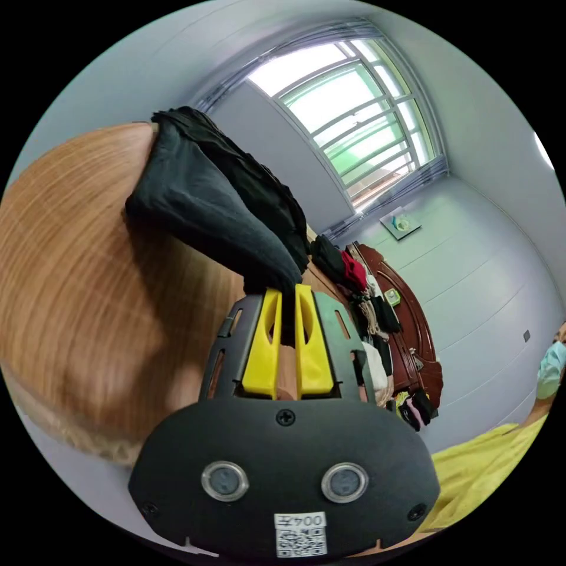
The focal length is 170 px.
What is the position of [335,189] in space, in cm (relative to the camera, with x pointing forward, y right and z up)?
(239.8, 86.2, 163.9)

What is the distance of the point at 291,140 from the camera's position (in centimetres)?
174.4

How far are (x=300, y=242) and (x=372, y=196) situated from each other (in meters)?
2.71

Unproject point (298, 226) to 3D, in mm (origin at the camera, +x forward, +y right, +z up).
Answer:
(899, 83, 348)

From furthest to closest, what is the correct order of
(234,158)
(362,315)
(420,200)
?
(420,200) > (362,315) > (234,158)

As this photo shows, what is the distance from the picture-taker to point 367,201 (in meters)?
2.66

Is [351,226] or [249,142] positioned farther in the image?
[351,226]

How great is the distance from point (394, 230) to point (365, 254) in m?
0.71

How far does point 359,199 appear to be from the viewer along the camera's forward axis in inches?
106.97

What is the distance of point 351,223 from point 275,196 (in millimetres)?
2542

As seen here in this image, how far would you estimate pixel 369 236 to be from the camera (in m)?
2.77

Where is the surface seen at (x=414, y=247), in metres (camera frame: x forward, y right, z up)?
(2.055, 2.014, 0.622)

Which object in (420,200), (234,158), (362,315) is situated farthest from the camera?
(420,200)

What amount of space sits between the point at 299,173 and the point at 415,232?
2075 millimetres

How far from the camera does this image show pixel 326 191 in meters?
2.42

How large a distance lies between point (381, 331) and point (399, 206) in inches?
101.43

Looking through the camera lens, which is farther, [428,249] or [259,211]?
[428,249]

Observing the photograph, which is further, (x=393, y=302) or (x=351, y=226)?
(x=351, y=226)

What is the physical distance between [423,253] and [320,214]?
1.82 metres

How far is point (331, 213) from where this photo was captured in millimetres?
2736

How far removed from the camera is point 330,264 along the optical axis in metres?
1.30

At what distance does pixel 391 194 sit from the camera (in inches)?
92.43

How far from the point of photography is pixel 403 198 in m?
2.33
